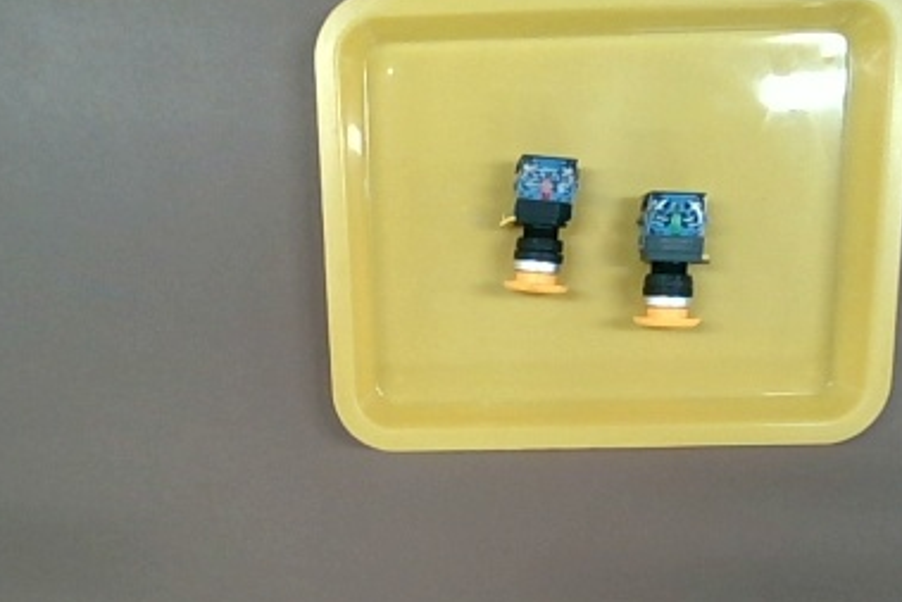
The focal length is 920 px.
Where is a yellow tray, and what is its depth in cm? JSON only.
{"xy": [748, 91], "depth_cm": 53.8}
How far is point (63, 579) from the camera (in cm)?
62.1
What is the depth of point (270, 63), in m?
0.545
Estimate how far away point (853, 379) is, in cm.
55.3
